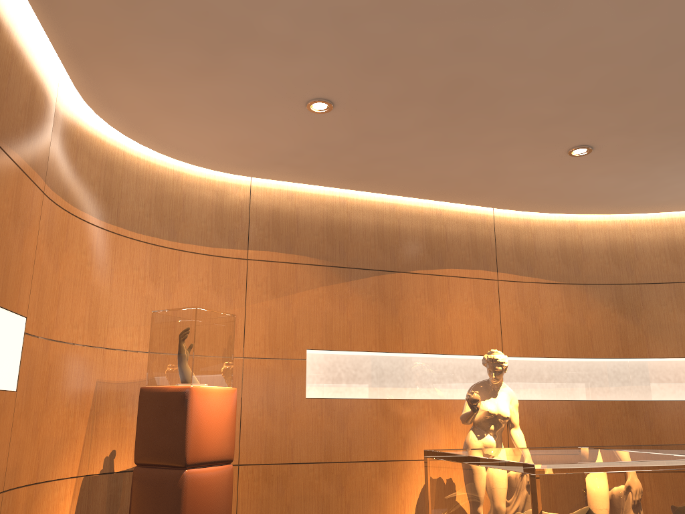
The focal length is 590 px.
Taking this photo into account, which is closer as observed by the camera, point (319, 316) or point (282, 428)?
point (282, 428)

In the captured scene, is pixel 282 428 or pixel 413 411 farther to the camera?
pixel 413 411

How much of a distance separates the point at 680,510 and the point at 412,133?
320 cm

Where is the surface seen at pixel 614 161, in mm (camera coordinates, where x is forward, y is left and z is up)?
(4817, -2208, 774)

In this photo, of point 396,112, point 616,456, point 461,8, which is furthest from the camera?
point 396,112

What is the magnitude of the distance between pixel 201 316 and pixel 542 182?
3.21 metres

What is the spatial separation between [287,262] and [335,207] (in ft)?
2.31

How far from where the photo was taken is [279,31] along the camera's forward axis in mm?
3172

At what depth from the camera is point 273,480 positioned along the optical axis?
471 centimetres

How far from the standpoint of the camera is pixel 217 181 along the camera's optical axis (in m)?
5.12

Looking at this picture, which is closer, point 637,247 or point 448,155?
point 448,155

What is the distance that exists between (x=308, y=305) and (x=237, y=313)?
625 mm

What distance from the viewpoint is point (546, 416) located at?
18.5 feet

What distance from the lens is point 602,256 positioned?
6108 millimetres

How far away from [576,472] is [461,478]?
0.38 metres

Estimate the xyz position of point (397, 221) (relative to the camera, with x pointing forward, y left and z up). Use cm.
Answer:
(564, -52, 34)

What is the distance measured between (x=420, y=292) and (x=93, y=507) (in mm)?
3166

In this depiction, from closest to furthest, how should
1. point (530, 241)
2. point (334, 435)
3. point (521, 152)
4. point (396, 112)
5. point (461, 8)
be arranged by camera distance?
point (461, 8) < point (396, 112) < point (521, 152) < point (334, 435) < point (530, 241)

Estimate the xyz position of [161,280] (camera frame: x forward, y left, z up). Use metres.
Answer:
(4.62, 1.41, -0.19)

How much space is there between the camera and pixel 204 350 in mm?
3841

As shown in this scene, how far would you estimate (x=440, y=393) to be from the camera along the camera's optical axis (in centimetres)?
537

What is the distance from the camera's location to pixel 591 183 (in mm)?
5288

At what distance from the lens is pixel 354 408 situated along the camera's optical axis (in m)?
5.07
